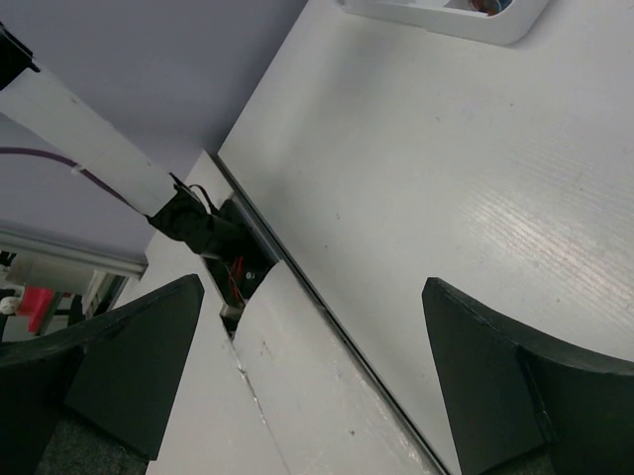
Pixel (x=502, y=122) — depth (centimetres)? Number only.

36.3

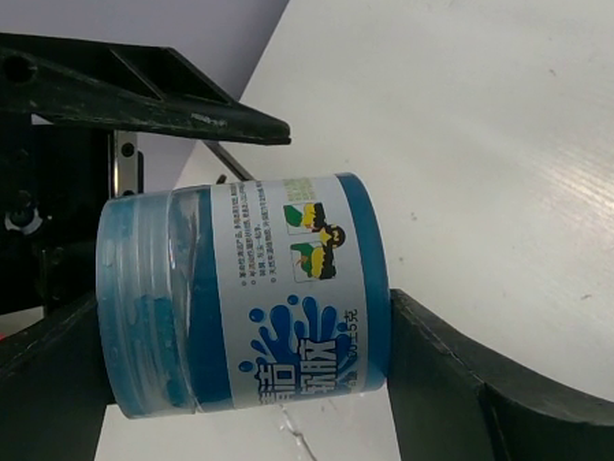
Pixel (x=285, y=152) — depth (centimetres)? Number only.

66.6

